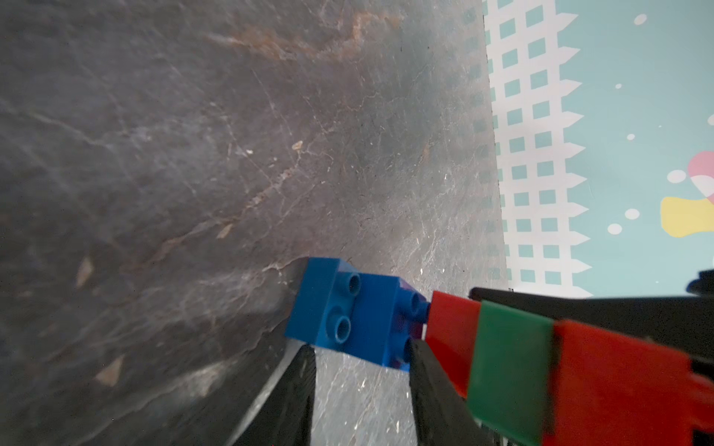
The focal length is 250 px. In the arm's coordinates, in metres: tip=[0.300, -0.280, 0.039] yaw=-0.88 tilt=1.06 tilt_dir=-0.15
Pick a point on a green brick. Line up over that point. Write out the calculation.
Green brick: pixel (507, 400)
Spot straight below the gripper: (359, 357)
Offset right in the picture ~ 0.016 m
Offset up in the picture ~ -0.006 m
Picture right, in the arm's axes = (cos(yaw), sin(yaw)) = (cos(-0.88), sin(-0.88)) = (0.637, -0.771)
Picture up, in the arm's axes = (-sin(yaw), cos(yaw)) = (0.771, 0.637)
Move = offset right * picture right + offset up * picture up = 0.016 * (0.637, -0.771) + (-0.006) * (0.771, 0.637) = (0.006, -0.016) m
Goal = tip + move = (0.300, -0.280) + (0.006, -0.016) = (0.306, -0.296) m
Distance to move = sqrt(0.006**2 + (-0.016)**2) = 0.017 m
Lined up already (within 0.02 m)? 0.017 < 0.02, so yes
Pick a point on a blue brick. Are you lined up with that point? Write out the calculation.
Blue brick: pixel (358, 313)
Spot straight below the gripper: (359, 357)
Offset right in the picture ~ 0.005 m
Offset up in the picture ~ 0.014 m
Picture right, in the arm's axes = (cos(yaw), sin(yaw)) = (cos(-0.88), sin(-0.88)) = (0.637, -0.771)
Picture up, in the arm's axes = (-sin(yaw), cos(yaw)) = (0.771, 0.637)
Move = offset right * picture right + offset up * picture up = 0.005 * (0.637, -0.771) + 0.014 * (0.771, 0.637) = (0.014, 0.005) m
Goal = tip + move = (0.300, -0.280) + (0.014, 0.005) = (0.314, -0.275) m
Distance to move = sqrt(0.014**2 + 0.005**2) = 0.015 m
Lined up (within 0.02 m)? 0.015 < 0.02, so yes
